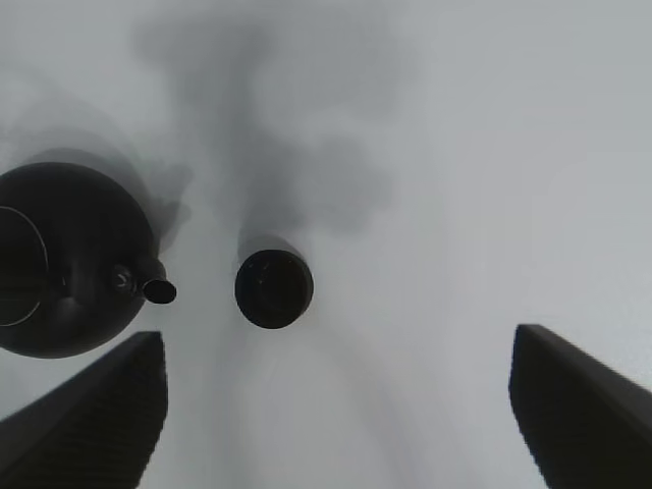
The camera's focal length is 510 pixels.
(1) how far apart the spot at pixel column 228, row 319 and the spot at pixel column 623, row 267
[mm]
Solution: About 256 mm, straight-line.
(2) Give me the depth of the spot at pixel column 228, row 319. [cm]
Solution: Estimated at 36.4 cm.
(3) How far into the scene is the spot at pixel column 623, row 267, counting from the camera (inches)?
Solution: 11.9 in, roughly.
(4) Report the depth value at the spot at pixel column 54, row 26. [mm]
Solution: Estimated at 387 mm.
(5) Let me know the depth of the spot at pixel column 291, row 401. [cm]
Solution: Close to 35.8 cm.
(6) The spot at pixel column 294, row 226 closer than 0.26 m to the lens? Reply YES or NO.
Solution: NO
